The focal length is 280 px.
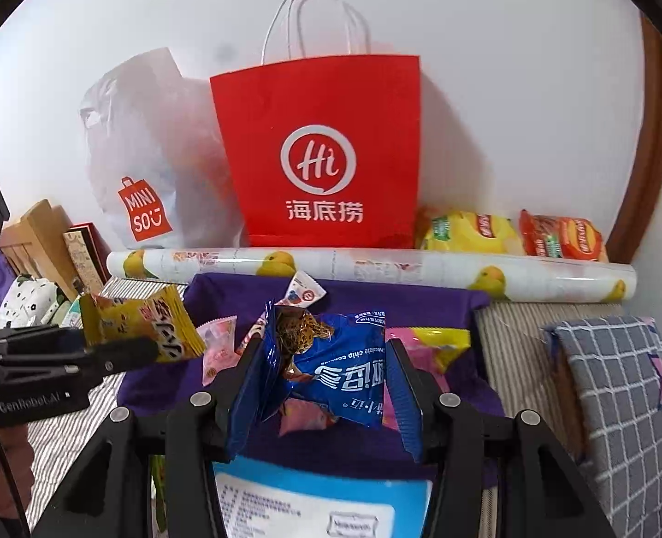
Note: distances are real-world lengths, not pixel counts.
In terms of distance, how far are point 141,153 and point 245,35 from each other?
0.708 feet

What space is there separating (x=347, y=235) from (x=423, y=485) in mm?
286

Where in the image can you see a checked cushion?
(619, 396)

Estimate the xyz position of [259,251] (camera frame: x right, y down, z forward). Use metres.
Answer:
(-0.086, -0.021, 0.334)

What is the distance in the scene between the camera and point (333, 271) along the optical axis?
31.7cm

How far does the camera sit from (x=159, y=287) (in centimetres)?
38.4

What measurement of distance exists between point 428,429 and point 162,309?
172 mm

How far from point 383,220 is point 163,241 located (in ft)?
1.013

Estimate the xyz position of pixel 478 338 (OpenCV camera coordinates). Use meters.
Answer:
(0.145, 0.067, 0.245)

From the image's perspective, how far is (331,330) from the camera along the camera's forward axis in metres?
0.115

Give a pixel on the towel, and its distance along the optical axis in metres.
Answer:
(412,304), 0.300 metres

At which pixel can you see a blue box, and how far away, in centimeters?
(310, 511), 12.1 centimeters

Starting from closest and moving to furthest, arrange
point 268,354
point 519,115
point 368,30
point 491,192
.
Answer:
point 268,354
point 368,30
point 519,115
point 491,192

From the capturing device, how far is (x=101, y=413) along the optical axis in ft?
0.707

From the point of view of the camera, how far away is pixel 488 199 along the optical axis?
39.8 cm

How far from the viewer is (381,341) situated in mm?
113

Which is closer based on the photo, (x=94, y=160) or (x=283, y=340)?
(x=283, y=340)

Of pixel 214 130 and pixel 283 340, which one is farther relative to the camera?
pixel 214 130

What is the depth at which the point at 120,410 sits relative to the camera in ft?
0.201

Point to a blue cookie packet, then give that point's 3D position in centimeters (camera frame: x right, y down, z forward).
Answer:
[343, 369], at (0.5, 3.8, 10.5)

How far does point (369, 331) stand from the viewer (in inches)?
4.53
